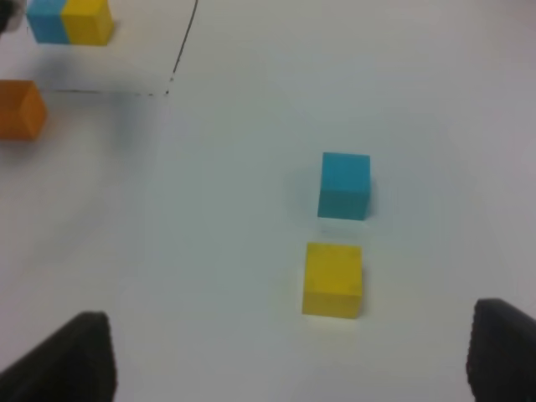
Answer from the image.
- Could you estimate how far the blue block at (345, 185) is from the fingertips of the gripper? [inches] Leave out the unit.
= 12.2
